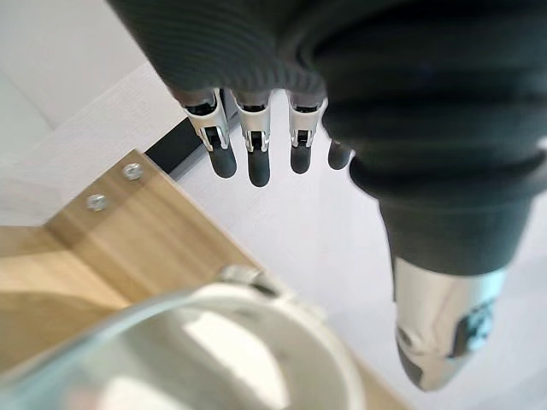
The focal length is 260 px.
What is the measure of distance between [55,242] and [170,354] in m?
0.065

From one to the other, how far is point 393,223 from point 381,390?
0.122 metres

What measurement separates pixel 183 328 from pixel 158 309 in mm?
12

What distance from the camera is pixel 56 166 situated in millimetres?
165

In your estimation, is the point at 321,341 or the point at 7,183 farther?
the point at 7,183

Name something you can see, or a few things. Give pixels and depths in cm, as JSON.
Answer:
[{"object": "slipper", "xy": [214, 342], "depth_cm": 9.4}]

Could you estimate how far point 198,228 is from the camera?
0.098m

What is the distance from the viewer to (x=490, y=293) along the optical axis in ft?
0.257

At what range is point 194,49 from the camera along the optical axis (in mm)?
61

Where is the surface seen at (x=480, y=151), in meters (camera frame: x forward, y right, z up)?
(0.044, 0.034, 0.011)

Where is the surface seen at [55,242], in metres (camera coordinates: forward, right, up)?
(0.103, -0.089, -0.012)

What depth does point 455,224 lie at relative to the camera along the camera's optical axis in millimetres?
51

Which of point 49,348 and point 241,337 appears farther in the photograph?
point 241,337

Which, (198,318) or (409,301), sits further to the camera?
(198,318)

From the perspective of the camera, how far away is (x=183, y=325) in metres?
0.090

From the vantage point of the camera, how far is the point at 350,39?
1.78 inches

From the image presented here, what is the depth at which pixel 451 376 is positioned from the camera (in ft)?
0.258
